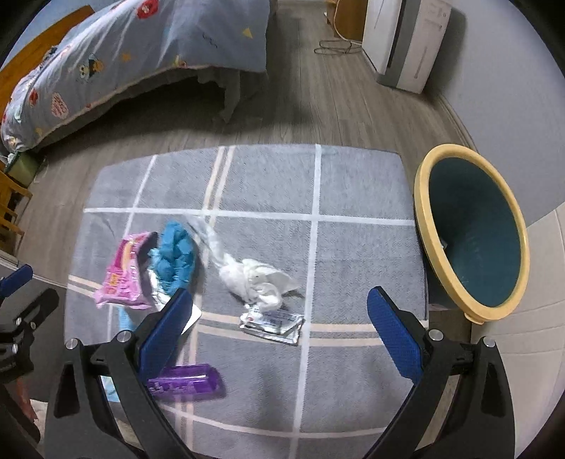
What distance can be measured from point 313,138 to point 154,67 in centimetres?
54.9

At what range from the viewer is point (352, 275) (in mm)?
213

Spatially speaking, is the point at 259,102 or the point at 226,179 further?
the point at 259,102

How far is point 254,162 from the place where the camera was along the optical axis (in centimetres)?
27.0

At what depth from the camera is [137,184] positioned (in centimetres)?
27.3

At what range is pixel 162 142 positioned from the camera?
2.016ft

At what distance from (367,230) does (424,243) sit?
68 mm

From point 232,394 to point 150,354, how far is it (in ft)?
0.546

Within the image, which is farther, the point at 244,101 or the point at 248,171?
the point at 244,101

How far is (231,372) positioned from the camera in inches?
7.25

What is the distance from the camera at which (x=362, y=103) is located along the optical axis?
25.39 inches

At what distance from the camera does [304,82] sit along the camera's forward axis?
27.65 inches

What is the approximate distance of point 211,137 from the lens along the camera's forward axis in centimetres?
60.4

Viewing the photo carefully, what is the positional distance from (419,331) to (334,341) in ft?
0.468

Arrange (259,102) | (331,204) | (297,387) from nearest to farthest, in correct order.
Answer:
1. (297,387)
2. (331,204)
3. (259,102)

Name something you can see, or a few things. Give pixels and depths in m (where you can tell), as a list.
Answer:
- pink wrapper (123,275): 0.189 m
- purple tube (185,383): 0.152 m
- grey plaid rug (353,268): 0.215 m
- silver sachet (273,323): 0.195 m
- blue patterned quilt (141,46)
- white tissue wad (254,278): 0.189 m

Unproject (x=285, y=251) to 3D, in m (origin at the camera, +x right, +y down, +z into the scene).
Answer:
(0.007, 0.021, 0.228)

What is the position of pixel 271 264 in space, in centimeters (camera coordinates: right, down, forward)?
(-0.8, 3.4, 22.4)
